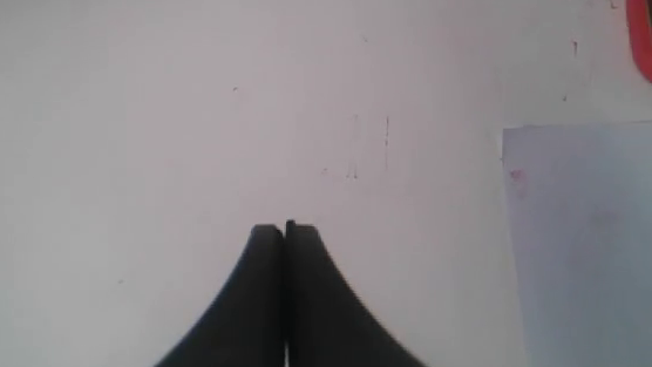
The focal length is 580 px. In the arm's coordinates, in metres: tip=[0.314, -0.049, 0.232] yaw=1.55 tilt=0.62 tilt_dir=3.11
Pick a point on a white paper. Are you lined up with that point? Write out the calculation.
White paper: at (581, 246)
Going straight down, the gripper lands at: (274, 269)
Gap right in the image ~ 0.176 m
Gap up in the image ~ 0.015 m
Image right, in the arm's axes = (cos(yaw), sin(yaw)) = (cos(1.55), sin(1.55)) = (0.021, 1.000)
Image up, in the arm's axes = (-sin(yaw), cos(yaw)) = (-1.000, 0.021)
Move = gap right * image right + gap up * image up = 0.176 * (0.021, 1.000) + 0.015 * (-1.000, 0.021) = (-0.011, 0.176) m
New position = tip + move = (0.314, -0.049) + (-0.011, 0.176) = (0.303, 0.127) m
Distance to move = sqrt((-0.011)**2 + 0.176**2) = 0.176 m
Lined up (within 0.02 m)? 0.176 >= 0.02, so no
